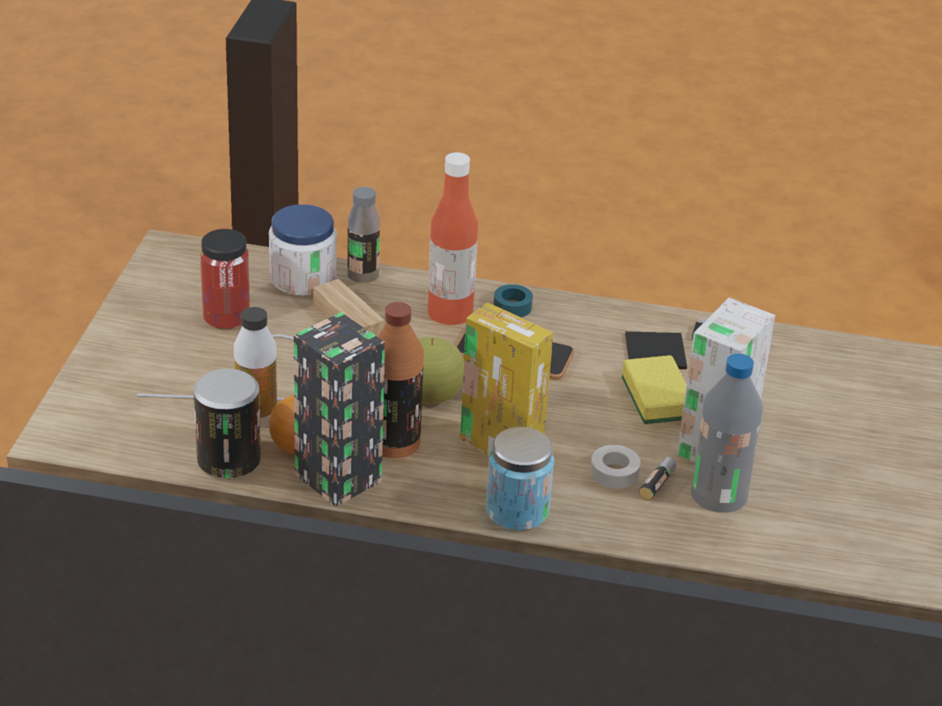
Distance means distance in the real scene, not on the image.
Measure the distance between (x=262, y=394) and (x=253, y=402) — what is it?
0.319 feet

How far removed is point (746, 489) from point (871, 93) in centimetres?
282.8

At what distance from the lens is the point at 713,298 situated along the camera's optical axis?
13.325 feet

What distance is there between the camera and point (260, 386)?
2264 millimetres

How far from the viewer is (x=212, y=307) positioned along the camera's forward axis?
2.44 metres

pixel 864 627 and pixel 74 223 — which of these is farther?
pixel 74 223

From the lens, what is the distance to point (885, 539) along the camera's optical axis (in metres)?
2.19

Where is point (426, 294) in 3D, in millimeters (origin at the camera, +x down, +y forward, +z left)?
(-77, 2543, 59)

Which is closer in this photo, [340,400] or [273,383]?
[340,400]

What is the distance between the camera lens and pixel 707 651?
185.8cm

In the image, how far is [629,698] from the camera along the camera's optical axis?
1.92m

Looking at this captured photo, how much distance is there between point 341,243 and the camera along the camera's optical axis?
4168mm

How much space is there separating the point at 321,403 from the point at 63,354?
70.65 inches

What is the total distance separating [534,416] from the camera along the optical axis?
7.281ft

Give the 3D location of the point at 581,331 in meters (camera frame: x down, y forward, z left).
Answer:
(-0.028, 2.491, -0.143)

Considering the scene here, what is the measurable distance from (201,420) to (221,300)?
0.28 meters
